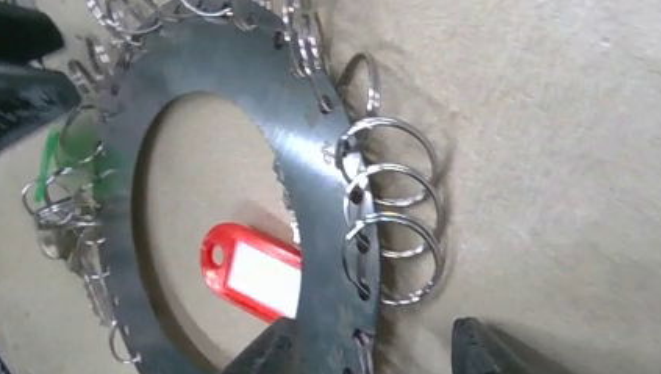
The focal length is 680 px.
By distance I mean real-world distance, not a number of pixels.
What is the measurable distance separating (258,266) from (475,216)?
68mm

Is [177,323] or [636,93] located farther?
[177,323]

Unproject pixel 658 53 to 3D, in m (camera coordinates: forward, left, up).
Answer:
(0.113, -0.055, 0.022)

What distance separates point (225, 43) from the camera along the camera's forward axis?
189mm

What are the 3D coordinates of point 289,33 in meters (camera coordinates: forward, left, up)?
(0.171, 0.009, 0.037)

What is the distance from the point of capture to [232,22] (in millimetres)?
186

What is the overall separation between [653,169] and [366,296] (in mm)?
72

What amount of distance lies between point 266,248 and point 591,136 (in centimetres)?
9.3

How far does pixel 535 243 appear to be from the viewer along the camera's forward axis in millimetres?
133

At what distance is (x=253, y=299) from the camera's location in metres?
0.19

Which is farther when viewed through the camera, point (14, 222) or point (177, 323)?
point (14, 222)

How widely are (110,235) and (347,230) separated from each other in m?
0.12

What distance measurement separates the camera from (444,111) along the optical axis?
0.15 m

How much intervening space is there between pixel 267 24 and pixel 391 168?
5.3cm

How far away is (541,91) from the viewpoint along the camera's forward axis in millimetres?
129

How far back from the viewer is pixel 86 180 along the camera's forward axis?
0.25 metres

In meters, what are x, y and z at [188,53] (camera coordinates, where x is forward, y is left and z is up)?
(0.202, 0.040, 0.037)

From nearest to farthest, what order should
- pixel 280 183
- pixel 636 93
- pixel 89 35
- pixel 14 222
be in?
pixel 636 93 → pixel 280 183 → pixel 89 35 → pixel 14 222

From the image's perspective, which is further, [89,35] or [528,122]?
[89,35]

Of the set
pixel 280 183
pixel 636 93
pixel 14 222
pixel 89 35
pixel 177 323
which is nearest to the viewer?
pixel 636 93

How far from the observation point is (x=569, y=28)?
0.12 metres

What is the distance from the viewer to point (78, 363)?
1.002 feet

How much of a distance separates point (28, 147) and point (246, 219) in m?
0.15
